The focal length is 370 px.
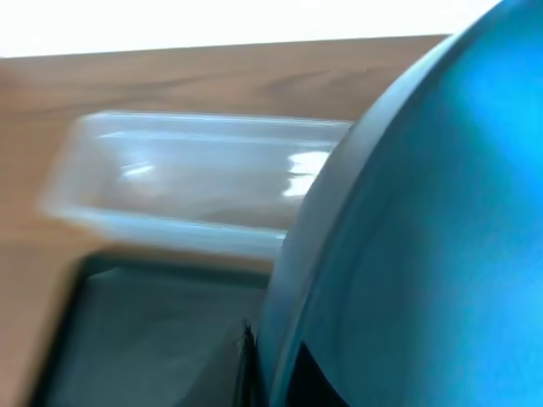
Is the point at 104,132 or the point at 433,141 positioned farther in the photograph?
the point at 104,132

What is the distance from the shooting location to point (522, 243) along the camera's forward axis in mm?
144

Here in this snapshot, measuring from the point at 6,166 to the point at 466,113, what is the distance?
623 millimetres

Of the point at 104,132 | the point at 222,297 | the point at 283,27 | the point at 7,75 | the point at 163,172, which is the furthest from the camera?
the point at 7,75

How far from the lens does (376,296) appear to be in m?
0.126

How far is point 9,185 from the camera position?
1.705ft

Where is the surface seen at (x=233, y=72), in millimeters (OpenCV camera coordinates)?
(-59, -202, 567)

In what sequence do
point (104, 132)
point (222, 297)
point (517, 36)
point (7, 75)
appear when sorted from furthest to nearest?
point (7, 75) → point (104, 132) → point (222, 297) → point (517, 36)

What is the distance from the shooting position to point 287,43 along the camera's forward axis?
1.904 ft

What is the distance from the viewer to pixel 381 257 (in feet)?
0.409

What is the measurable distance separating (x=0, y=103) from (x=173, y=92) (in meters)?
0.308

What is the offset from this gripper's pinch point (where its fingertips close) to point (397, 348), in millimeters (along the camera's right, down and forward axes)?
(48, 18, 35)

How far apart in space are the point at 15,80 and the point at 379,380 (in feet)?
2.444

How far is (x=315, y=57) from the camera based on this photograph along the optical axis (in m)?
0.561

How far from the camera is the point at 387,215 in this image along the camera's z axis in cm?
12.2

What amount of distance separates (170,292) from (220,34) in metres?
0.408

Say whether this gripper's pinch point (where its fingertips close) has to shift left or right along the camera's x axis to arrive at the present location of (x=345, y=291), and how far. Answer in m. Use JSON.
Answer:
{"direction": "right", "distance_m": 0.028}

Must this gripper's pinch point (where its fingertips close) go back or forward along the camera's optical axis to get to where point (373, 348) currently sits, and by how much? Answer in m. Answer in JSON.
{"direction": "forward", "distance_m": 0.031}

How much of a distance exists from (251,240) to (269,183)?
94mm

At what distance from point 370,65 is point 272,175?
0.232m

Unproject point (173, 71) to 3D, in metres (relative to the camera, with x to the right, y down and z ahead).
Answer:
(-0.157, -0.211, 0.584)

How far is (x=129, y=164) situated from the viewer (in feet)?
1.637

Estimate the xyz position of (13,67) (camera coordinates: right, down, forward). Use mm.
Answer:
(-464, -245, 639)

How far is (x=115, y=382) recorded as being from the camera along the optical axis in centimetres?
38.0

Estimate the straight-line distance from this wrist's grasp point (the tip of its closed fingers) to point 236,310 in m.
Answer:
0.317

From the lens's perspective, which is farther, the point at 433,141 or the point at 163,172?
the point at 163,172
